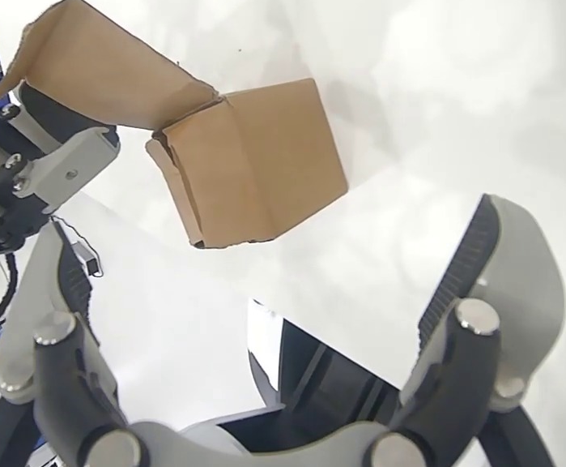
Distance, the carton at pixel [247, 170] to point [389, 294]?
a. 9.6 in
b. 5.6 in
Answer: b
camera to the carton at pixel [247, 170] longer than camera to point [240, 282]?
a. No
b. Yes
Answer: a
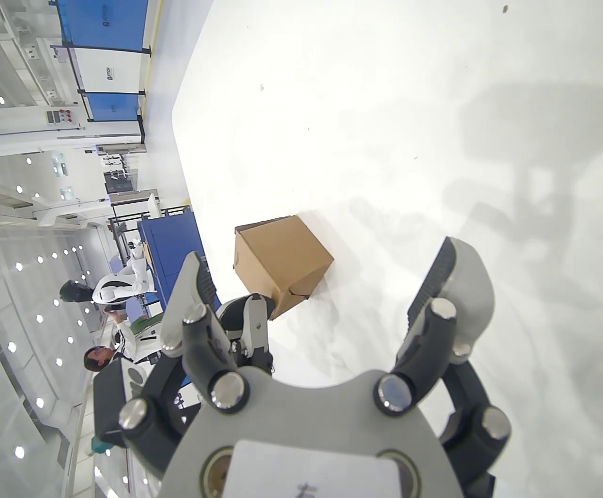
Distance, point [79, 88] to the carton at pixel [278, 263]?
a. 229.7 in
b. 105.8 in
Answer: a
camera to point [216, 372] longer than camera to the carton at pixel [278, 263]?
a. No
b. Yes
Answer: a
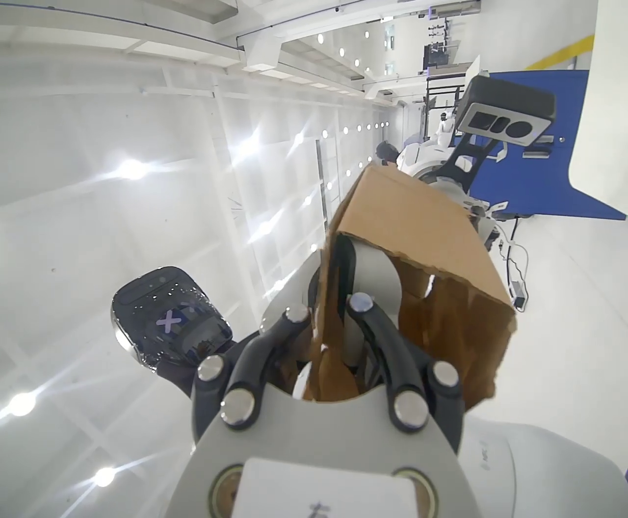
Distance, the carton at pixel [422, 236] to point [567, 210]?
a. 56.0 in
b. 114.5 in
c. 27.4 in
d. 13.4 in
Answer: a
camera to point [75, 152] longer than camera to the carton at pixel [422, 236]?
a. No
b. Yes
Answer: b
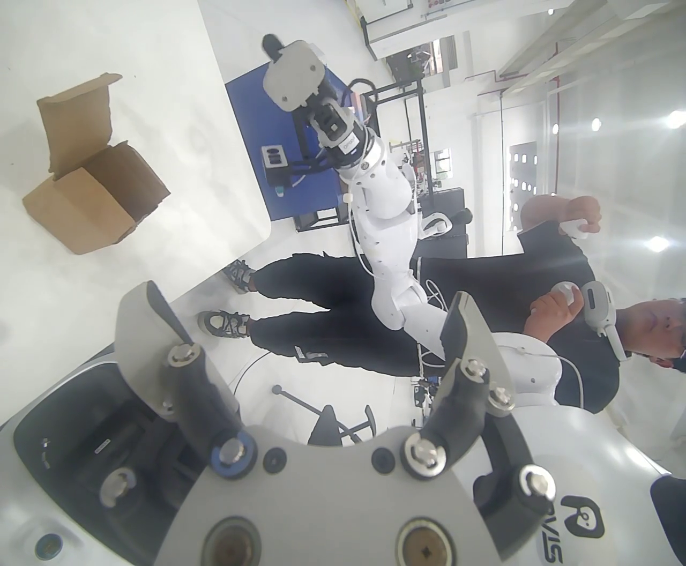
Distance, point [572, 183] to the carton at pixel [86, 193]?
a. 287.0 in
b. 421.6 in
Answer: a
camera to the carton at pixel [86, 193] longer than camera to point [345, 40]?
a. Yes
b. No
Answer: b
